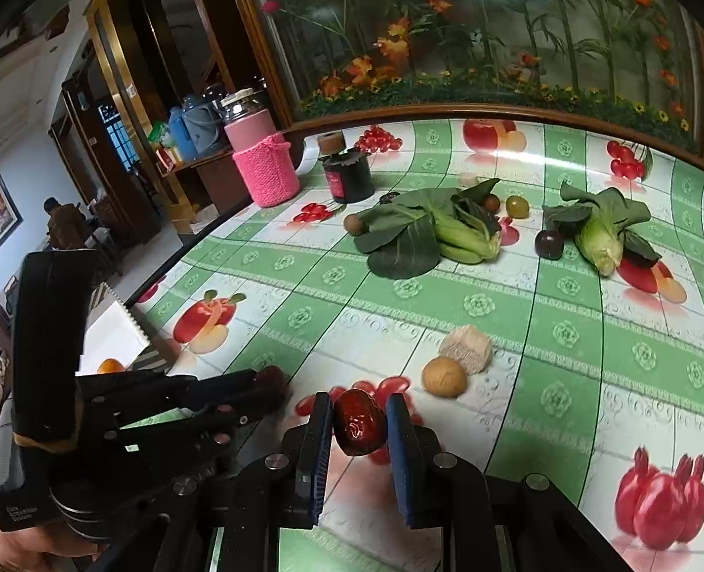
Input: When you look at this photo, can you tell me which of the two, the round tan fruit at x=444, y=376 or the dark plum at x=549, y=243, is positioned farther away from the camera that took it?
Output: the dark plum
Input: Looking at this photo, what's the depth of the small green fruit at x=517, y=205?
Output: about 27.1 centimetres
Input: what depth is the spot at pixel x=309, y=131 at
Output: about 124.1 centimetres
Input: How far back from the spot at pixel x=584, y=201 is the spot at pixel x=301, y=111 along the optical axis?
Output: about 102.3 centimetres
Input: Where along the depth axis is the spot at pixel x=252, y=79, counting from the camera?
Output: about 125.2 centimetres
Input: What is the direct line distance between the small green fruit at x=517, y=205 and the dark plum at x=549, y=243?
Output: about 7.0 centimetres
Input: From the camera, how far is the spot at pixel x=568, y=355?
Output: about 15.6 centimetres
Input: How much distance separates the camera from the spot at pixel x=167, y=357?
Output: about 25.0 centimetres
